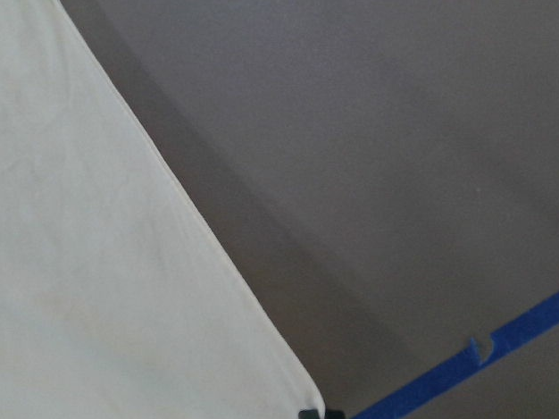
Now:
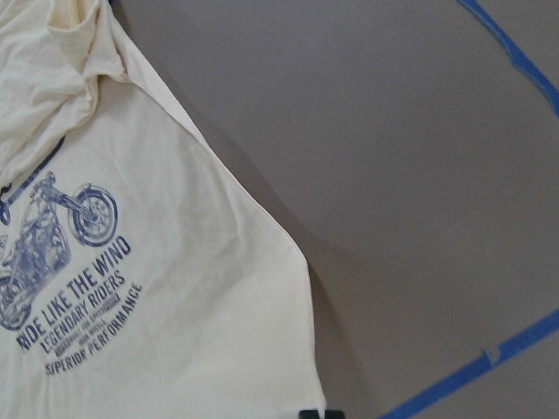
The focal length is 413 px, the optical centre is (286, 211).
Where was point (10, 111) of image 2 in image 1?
out of view
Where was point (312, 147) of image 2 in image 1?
[240, 50]
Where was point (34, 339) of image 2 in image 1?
out of view
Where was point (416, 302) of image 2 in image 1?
[372, 269]
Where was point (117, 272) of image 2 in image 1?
out of view
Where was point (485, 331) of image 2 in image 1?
[473, 313]
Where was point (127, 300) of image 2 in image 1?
out of view
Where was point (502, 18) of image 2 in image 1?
out of view
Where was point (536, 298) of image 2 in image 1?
[550, 264]
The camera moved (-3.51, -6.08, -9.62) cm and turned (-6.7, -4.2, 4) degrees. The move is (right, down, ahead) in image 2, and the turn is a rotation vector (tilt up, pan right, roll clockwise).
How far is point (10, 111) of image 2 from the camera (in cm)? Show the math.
Match in image 1: out of view, so can't triangulate
Depth by eye ≈ 38.4 cm
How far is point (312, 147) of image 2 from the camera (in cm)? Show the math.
Match in image 1: (240, 50)
Lens distortion: small
Without the rotation = (240, 50) rotated by (6.7, 4.2, -4) degrees = (255, -4)
Shift in y = -4 − 147 = -151 px
Pixels from centre = -4 − 211 = -215 px
Depth = (focal length × move down − pixels from centre × move ahead) / shift = (413 × (-6.08) − (-215) × (-9.62)) / (-151) = (-2511.04 − 2068.3) / (-151) = -4579.34 / (-151) = 30.3 cm
